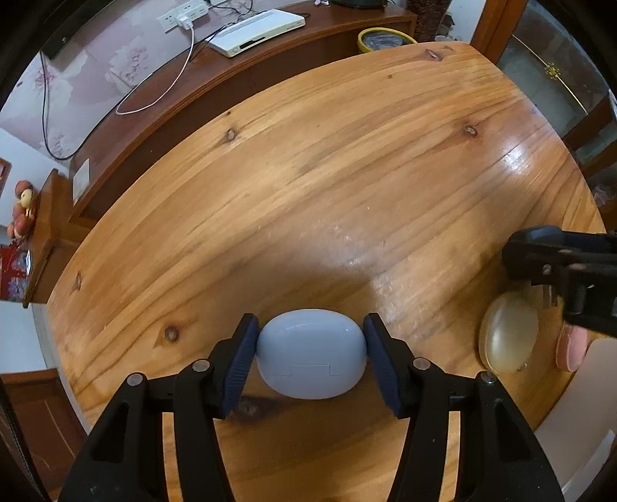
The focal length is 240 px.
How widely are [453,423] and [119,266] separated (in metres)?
0.268

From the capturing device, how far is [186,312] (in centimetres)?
13.3

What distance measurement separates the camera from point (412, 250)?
12.8cm

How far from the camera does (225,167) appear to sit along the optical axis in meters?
0.147

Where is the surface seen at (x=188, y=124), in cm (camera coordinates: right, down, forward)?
(-42.3, -46.6, 65.3)

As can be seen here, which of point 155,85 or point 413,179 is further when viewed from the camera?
point 155,85

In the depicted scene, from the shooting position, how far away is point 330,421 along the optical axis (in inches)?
4.55

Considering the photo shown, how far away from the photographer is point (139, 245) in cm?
14.4

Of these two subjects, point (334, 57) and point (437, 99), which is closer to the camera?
point (437, 99)

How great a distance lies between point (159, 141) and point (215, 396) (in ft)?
2.853

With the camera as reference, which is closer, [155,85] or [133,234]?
[133,234]

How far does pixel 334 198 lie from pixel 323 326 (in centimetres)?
7.5

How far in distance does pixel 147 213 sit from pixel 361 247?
0.512ft

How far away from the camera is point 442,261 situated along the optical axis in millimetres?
125

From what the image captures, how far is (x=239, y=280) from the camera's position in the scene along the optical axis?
133 mm

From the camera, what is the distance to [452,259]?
0.125 meters

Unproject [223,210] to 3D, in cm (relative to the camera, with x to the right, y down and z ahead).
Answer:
(-5.5, -3.0, 14.2)
